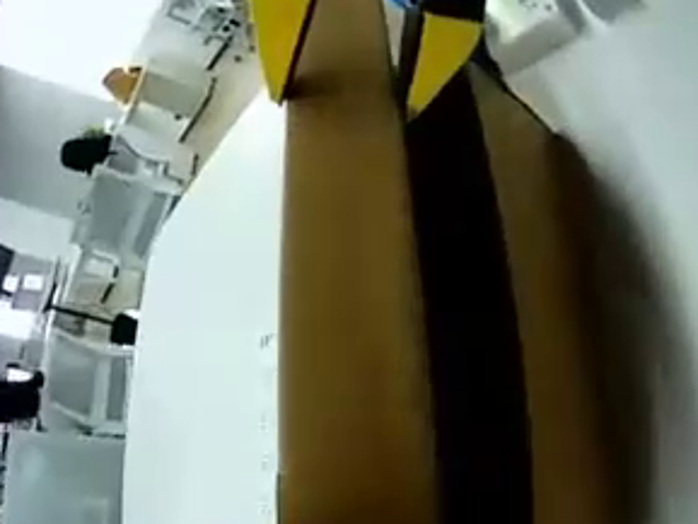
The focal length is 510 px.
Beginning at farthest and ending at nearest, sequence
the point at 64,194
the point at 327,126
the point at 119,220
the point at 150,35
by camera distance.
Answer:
the point at 64,194 → the point at 150,35 → the point at 119,220 → the point at 327,126

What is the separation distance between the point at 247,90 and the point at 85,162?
129.8 cm

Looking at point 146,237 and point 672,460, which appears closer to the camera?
point 672,460

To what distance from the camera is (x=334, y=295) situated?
144mm

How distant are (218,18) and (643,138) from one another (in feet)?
14.654

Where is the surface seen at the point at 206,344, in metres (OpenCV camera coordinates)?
(-0.191, 0.106, 0.656)

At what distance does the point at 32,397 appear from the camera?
2.266 meters

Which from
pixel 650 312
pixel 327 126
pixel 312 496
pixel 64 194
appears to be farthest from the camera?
pixel 64 194

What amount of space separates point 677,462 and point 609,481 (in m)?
0.035

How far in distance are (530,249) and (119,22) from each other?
5.158 meters

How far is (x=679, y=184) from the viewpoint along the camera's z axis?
0.735 ft

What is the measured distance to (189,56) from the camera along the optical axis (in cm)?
446.3

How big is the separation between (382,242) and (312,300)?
2.7 cm

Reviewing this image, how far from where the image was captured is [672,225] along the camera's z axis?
8.75 inches

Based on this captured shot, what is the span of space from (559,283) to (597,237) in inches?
2.07

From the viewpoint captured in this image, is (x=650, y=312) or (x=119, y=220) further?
(x=119, y=220)

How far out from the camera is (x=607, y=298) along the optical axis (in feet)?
0.790

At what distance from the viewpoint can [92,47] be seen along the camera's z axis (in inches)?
171.15

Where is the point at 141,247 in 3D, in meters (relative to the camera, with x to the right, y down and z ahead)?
(-1.249, -0.117, 2.899)

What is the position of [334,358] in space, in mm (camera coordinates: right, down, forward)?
(-4, 26, 135)

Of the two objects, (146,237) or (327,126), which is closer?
(327,126)

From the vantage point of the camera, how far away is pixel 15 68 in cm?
434.8

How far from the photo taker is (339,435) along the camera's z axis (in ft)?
0.408
